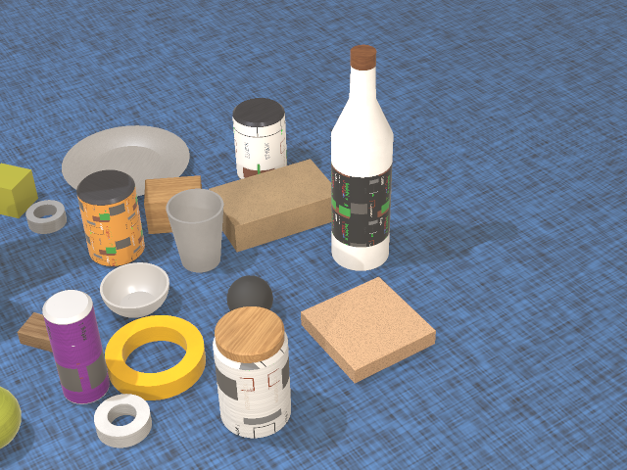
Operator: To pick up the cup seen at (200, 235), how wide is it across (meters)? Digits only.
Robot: 0.06
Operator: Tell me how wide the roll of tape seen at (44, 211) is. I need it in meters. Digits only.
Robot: 0.05
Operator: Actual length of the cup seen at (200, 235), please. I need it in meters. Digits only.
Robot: 0.11
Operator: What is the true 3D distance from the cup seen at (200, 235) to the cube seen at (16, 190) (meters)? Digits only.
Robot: 0.30
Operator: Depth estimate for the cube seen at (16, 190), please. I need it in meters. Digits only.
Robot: 1.39
